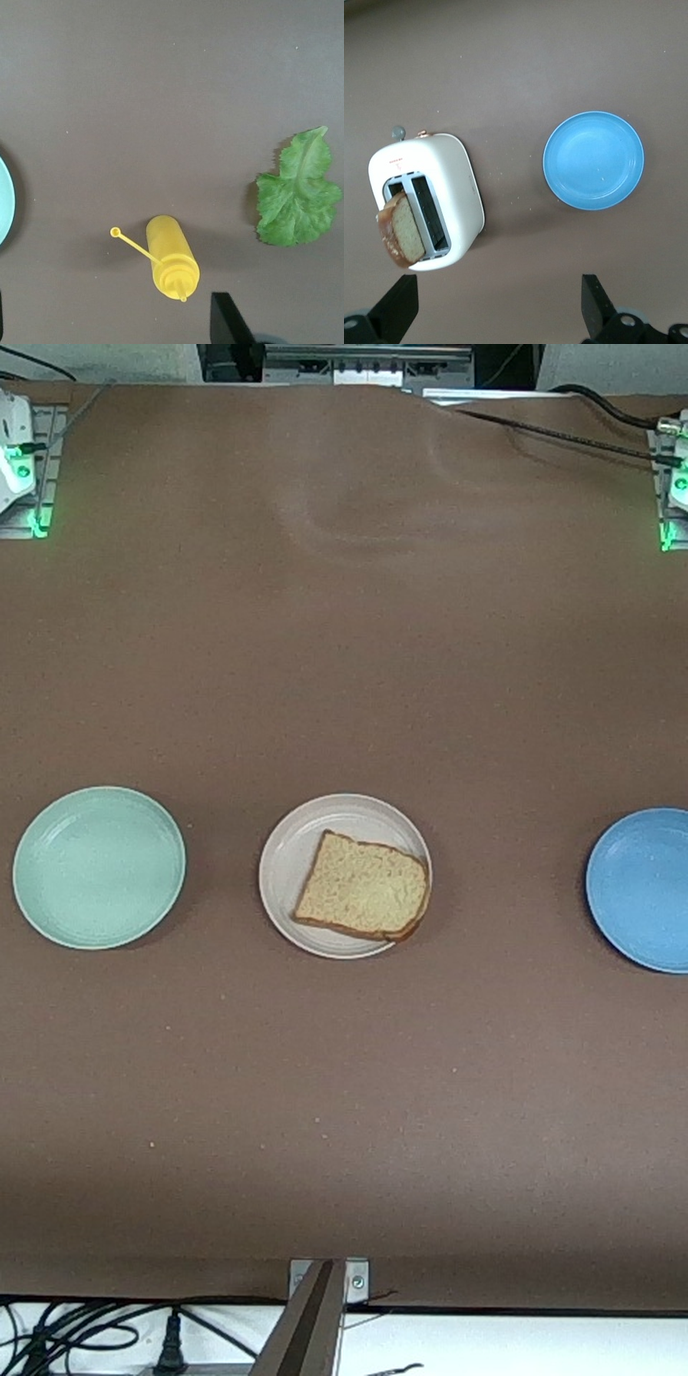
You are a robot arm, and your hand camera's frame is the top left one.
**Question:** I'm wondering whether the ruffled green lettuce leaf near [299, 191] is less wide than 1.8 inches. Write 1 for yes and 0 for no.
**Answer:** 0

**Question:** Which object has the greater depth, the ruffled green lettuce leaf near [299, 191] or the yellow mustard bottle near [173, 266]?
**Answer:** the ruffled green lettuce leaf

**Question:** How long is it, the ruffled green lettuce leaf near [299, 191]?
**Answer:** 13.7 centimetres

